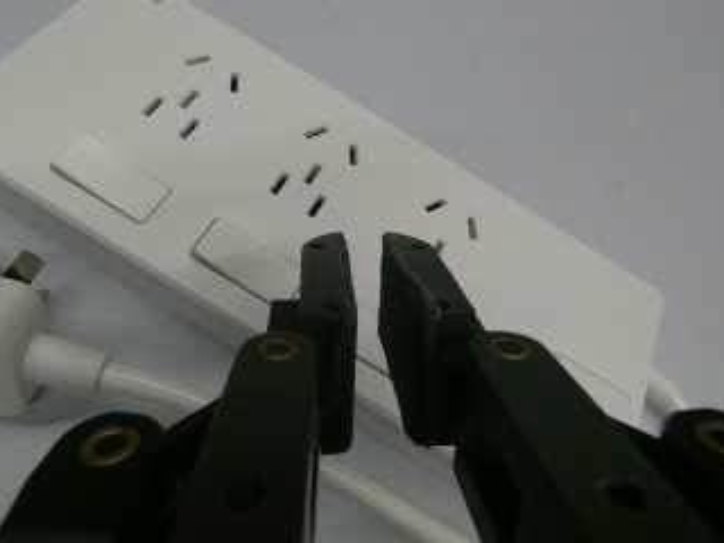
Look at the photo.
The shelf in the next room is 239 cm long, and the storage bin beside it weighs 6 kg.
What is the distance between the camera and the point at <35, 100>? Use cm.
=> roughly 13.0 cm
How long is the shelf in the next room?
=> 239 cm long
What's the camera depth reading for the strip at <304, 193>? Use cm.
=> roughly 14.4 cm
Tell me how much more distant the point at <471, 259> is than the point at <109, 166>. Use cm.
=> roughly 2.3 cm
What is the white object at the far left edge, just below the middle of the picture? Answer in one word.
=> Plug
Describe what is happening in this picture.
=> A black two-fingered gripper is held over a white power strip lying on a pale surface. The strip has groups of slots and rocker switches. A white cable runs below it, and part of a white plug shows on the left.
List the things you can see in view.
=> A white power strip, a white plug, a white cable and a black gripper on a pale surface.
